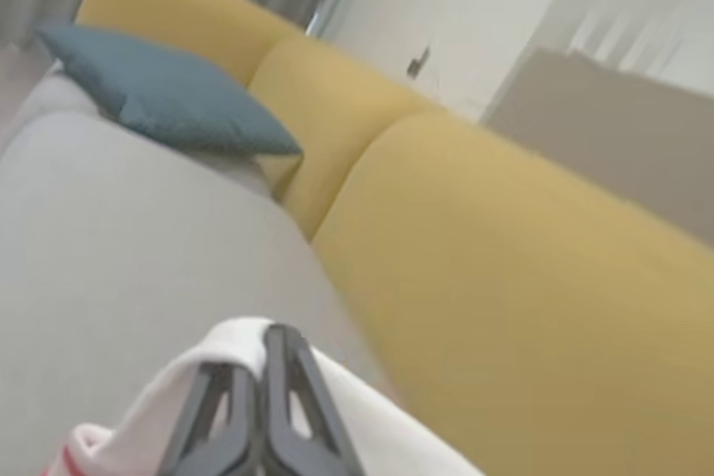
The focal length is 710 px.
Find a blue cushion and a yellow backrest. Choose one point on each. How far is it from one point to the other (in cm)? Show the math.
Blue cushion: pixel (167, 90), depth ≈ 145.5 cm
Yellow backrest: pixel (633, 345), depth ≈ 67.0 cm
Gap in the image plane ≈ 71.1 cm
Depth gap = 145.5 − 67.0 = 78.5 cm
Straight-line distance = √(gap in the image plane² + depth gap²) = √(71.1² + 78.5²) = 105.9 cm
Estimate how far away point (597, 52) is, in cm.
156.6
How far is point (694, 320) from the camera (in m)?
0.639
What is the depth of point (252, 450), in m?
0.084
